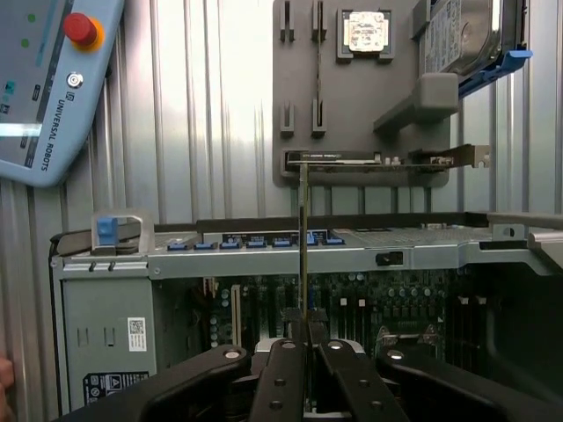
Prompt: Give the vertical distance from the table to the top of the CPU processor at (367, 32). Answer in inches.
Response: 0.9

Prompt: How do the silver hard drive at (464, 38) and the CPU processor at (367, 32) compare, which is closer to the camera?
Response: silver hard drive

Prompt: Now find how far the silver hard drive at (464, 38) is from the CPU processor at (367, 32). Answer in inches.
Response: 4.7

